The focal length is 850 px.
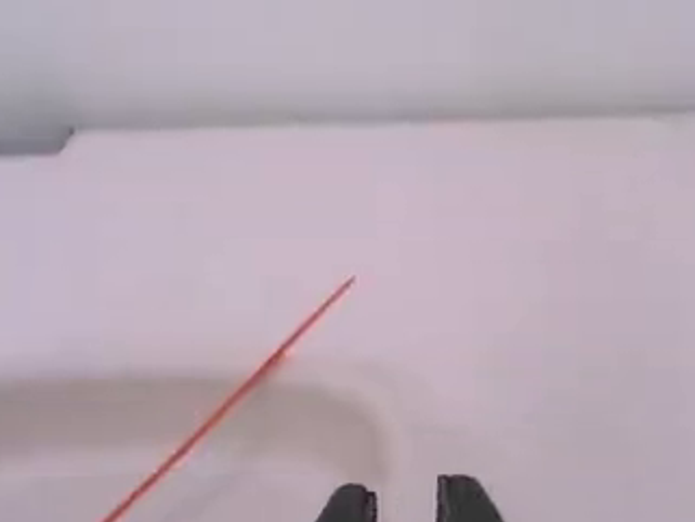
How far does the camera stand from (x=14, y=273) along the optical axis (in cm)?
44.6

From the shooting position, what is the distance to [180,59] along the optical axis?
0.568 meters

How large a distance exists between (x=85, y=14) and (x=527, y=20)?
11.29 inches

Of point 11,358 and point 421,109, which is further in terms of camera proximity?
point 421,109

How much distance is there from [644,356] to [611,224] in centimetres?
10.6

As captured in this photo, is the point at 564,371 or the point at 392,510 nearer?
the point at 392,510

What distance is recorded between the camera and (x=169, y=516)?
0.315 m

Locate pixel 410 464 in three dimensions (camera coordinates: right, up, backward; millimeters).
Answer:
(21, -66, -279)

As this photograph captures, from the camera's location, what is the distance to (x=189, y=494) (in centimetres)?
32.2

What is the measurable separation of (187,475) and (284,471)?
37 mm

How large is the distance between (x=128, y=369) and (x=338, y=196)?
0.641ft

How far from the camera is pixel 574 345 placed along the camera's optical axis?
0.379 metres

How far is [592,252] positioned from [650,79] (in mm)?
192

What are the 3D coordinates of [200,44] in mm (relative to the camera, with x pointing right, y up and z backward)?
(-96, 143, -561)

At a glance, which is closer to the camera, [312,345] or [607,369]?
[607,369]

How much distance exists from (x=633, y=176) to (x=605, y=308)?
5.08 inches

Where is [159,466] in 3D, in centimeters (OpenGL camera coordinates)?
(-7.1, -7.8, -33.3)

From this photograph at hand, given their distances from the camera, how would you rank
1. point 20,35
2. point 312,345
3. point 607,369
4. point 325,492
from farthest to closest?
point 20,35
point 312,345
point 607,369
point 325,492

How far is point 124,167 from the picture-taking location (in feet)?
1.748

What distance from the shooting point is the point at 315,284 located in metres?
0.426

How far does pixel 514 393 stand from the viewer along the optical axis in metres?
0.358

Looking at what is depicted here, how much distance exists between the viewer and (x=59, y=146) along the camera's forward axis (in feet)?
1.832

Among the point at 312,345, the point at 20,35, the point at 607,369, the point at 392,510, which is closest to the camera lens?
the point at 392,510
